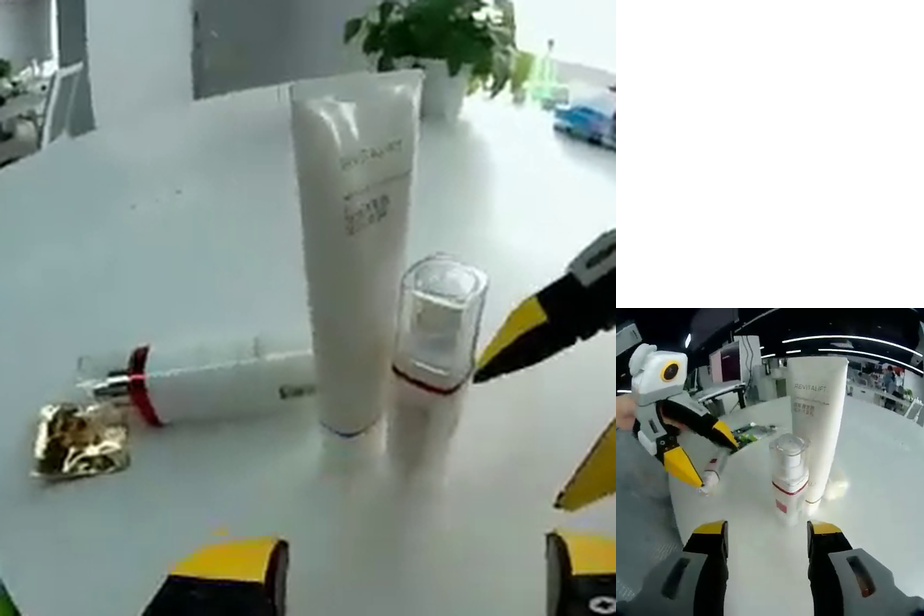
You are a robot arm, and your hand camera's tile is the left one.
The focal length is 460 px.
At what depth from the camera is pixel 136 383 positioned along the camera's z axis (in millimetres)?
246

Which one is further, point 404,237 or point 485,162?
point 485,162

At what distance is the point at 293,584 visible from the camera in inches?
7.21

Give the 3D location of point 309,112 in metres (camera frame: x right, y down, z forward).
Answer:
(-0.002, -0.056, 0.125)

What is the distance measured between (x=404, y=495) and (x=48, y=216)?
0.576 metres

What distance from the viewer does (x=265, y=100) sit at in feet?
3.478

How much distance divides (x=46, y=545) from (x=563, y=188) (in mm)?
699

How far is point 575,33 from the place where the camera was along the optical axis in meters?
1.706

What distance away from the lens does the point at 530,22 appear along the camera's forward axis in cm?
183.2

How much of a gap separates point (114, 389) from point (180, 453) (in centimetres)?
5.4

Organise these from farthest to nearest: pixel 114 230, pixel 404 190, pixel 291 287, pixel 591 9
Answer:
pixel 591 9 > pixel 114 230 > pixel 291 287 > pixel 404 190

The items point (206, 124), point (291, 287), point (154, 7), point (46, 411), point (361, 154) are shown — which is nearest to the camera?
point (361, 154)

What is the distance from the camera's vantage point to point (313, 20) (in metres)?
2.602

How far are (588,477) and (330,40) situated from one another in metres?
3.051

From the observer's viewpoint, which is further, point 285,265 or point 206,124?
point 206,124

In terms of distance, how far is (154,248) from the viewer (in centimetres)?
44.9

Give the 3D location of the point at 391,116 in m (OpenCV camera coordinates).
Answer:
(0.026, -0.066, 0.147)

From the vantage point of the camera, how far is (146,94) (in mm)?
2579

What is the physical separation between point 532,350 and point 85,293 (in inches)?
14.47

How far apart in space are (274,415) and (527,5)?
8.105ft

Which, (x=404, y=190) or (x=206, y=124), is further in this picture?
(x=206, y=124)

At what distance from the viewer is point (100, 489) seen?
22.7cm

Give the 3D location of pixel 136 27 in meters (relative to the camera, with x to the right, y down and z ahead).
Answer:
(-1.134, -1.656, 2.266)
